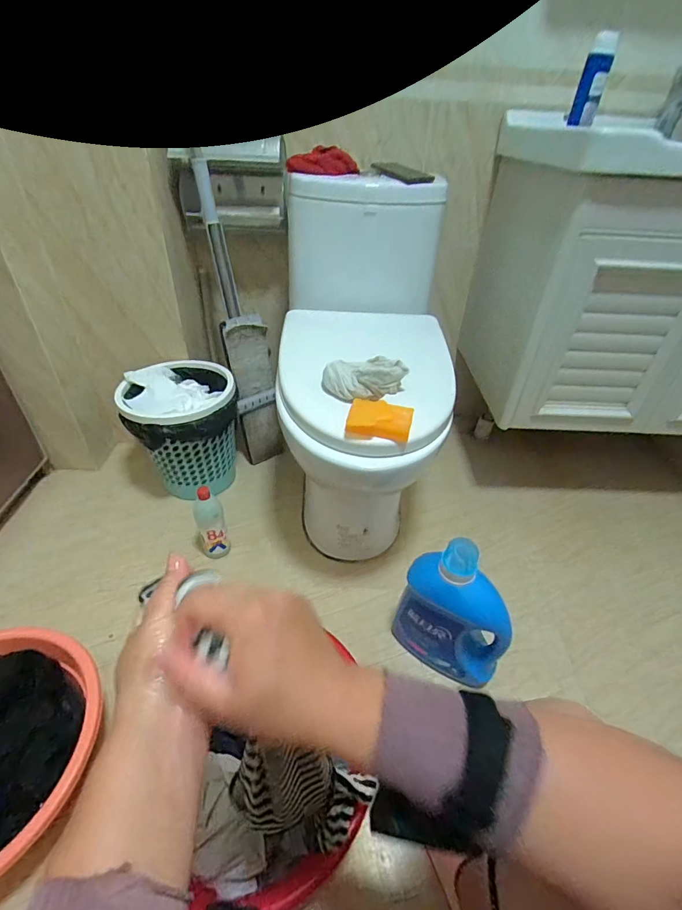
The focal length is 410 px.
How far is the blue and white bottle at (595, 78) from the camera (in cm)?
75.6
